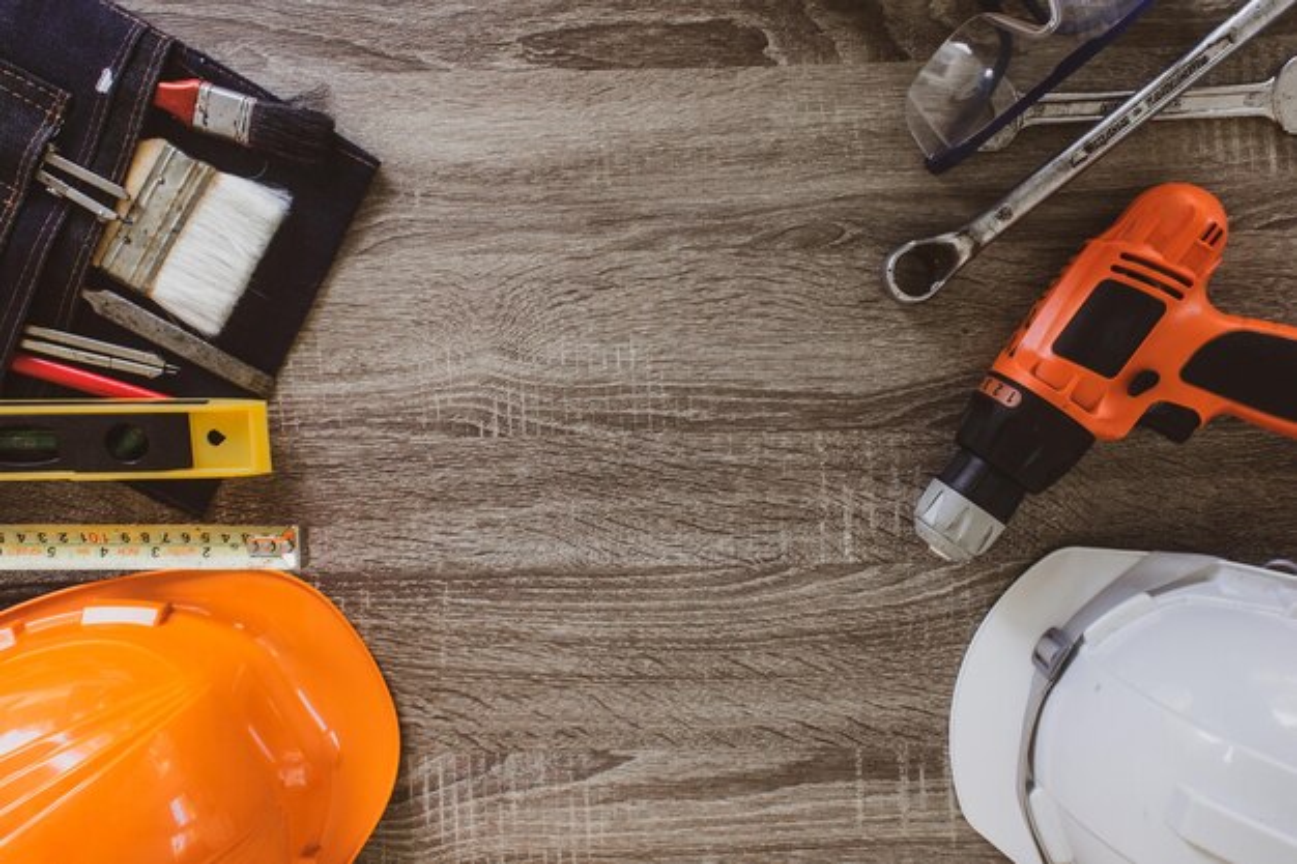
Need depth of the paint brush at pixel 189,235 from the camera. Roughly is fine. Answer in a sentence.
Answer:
That's 66 cm.
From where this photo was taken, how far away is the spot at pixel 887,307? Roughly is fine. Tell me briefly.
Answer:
Maybe 68 cm.
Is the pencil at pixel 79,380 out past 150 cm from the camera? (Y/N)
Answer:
N
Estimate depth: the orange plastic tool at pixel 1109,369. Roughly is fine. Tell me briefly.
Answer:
Close to 62 cm.
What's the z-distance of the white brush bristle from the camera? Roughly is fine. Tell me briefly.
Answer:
66 cm, roughly.
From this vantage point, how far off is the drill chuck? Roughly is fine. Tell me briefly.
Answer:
64 cm, roughly.
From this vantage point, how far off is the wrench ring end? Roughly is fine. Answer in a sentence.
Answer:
It's 67 cm away.
